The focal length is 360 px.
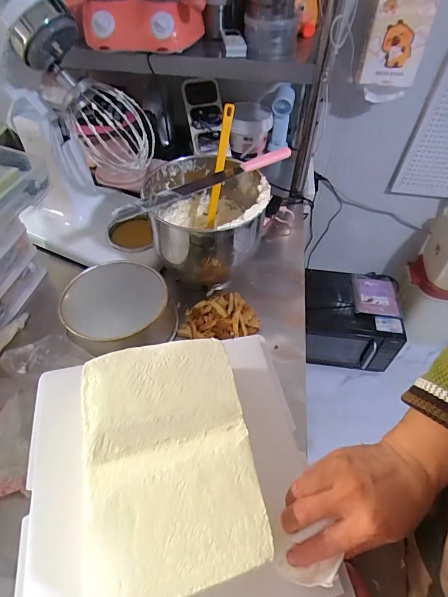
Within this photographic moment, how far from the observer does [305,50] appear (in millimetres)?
815

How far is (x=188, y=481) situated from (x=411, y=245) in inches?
50.03

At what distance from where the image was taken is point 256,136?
962 mm

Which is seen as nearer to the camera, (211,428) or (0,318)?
(211,428)

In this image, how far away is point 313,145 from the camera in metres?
0.877

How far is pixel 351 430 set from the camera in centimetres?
131.7

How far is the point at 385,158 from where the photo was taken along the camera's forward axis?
1130mm

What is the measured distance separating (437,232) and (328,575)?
1.154 metres

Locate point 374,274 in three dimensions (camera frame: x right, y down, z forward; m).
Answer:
(0.577, -0.091, 1.377)

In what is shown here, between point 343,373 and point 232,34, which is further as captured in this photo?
point 343,373

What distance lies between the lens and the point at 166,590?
0.888 feet

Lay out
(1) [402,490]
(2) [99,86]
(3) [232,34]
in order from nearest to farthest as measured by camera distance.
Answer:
(1) [402,490] < (2) [99,86] < (3) [232,34]

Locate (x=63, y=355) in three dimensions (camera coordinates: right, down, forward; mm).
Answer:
(-262, 93, 585)

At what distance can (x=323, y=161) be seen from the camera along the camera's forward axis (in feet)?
3.693

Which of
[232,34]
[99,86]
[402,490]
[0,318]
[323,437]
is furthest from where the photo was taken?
[323,437]

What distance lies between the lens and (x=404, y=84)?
33.91 inches

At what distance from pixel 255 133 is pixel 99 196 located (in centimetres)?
44.0

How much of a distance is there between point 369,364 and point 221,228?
102.1 cm

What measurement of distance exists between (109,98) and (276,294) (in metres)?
0.678

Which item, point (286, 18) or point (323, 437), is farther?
point (323, 437)

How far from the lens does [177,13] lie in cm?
69.0

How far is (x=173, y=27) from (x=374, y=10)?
0.448 metres

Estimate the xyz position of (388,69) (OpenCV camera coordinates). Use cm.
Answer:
(38.4, -53.3, 83.7)
